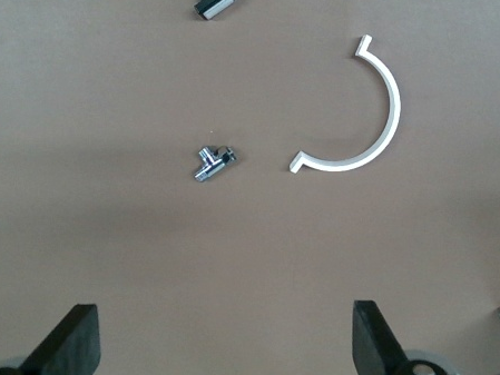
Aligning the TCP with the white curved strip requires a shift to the right.
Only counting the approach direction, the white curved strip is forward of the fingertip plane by 39.5 cm.
